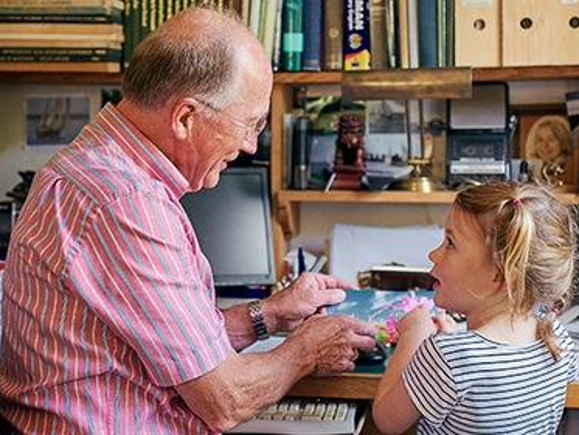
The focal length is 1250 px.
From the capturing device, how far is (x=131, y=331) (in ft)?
5.51

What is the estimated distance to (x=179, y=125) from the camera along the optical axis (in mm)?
1833

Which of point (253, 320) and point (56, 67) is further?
point (56, 67)

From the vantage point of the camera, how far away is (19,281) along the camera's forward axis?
178 cm

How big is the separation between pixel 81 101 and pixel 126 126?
1505 mm

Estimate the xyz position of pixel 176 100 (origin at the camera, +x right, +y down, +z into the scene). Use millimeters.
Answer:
(-166, -171, 1820)

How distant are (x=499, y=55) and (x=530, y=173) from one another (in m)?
0.34

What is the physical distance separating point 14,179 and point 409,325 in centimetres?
156

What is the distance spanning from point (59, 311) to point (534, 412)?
795mm

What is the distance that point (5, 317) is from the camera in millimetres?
1853

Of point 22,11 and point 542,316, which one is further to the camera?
point 22,11

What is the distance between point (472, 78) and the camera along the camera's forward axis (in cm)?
300

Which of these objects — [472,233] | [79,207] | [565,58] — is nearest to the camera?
[79,207]

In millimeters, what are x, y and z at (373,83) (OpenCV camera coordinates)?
(199, -319, 2966)

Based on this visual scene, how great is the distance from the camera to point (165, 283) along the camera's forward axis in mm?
1693

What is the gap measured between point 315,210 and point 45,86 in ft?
2.62

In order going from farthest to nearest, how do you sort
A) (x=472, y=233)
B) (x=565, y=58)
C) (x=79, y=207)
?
(x=565, y=58) → (x=472, y=233) → (x=79, y=207)

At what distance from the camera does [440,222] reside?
320cm

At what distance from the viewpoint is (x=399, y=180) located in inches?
120

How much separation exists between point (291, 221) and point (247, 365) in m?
1.32

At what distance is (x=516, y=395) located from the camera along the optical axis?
6.49 feet

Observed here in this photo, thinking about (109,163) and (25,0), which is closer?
(109,163)

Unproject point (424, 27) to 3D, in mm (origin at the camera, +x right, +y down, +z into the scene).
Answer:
(318, -448, 2945)
